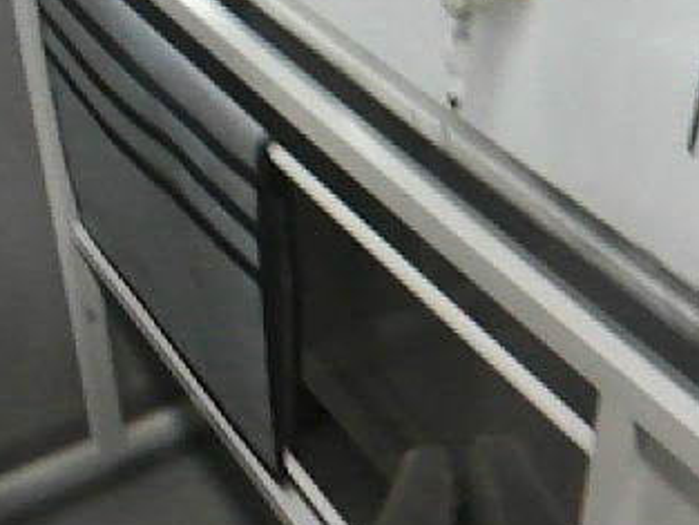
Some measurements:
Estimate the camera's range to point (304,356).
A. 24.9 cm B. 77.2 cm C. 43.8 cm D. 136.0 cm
B. 77.2 cm

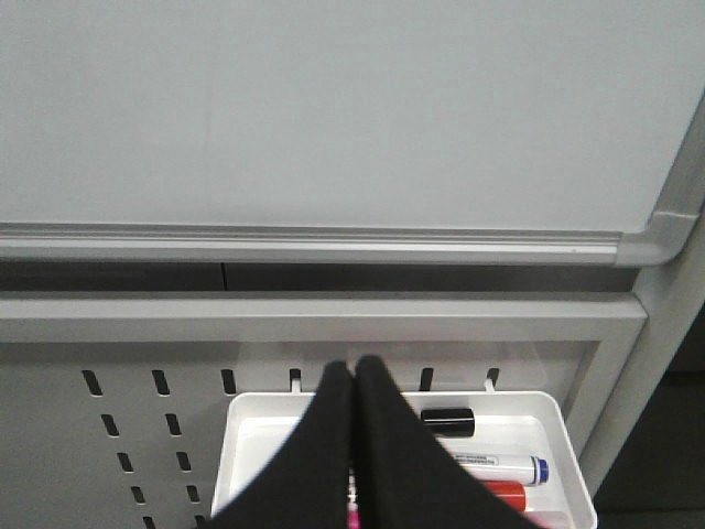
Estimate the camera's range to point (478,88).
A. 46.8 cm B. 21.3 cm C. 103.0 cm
B. 21.3 cm

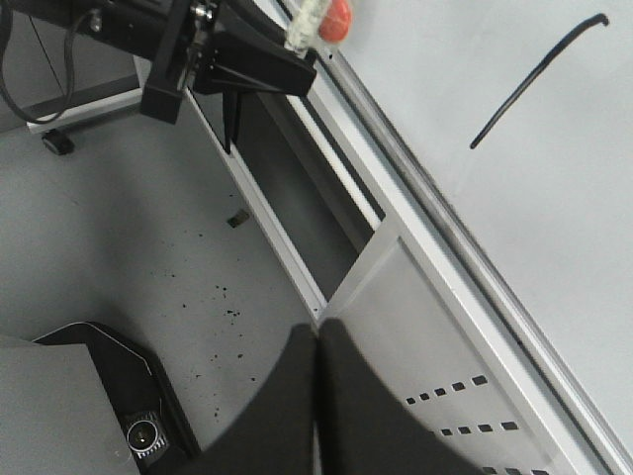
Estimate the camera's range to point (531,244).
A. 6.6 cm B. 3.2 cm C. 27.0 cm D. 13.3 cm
C. 27.0 cm

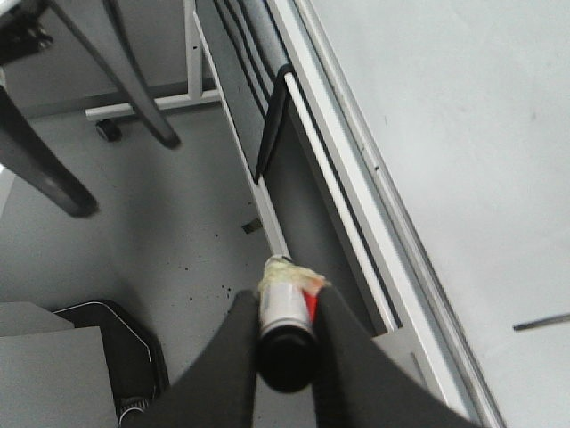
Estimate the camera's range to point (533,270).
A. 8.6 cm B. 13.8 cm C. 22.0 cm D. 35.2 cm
C. 22.0 cm

